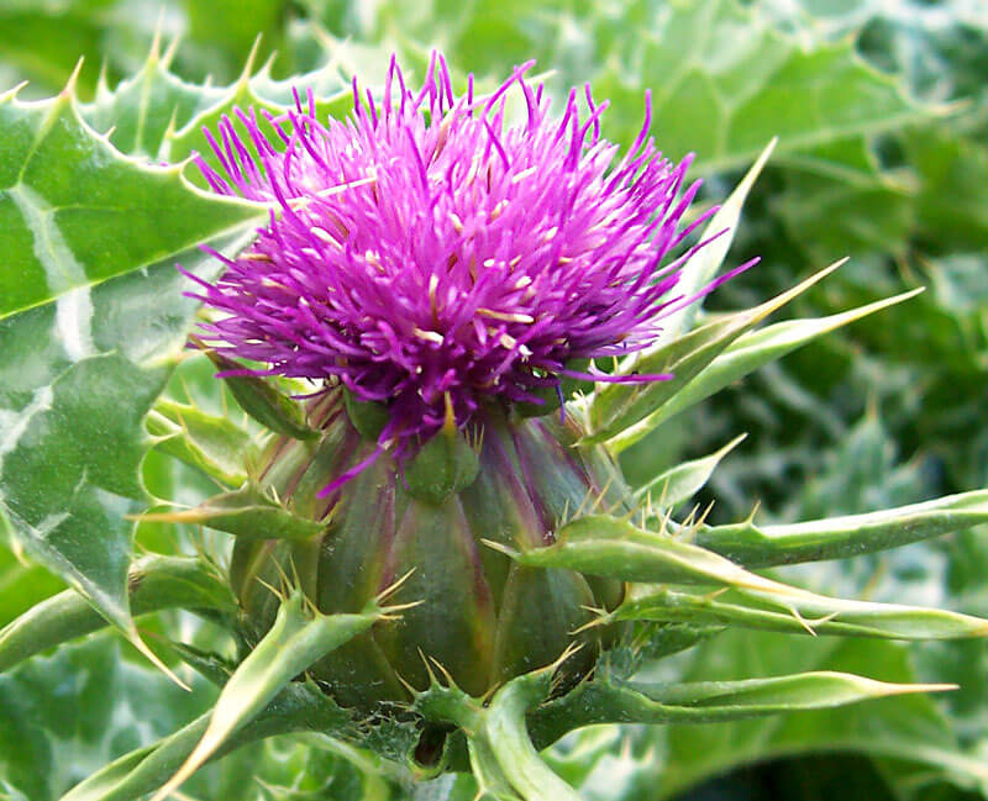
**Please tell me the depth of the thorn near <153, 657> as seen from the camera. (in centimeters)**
It's roughly 15.7 cm from the lens.

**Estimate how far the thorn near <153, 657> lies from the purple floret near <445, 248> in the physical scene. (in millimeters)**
42 mm or so.

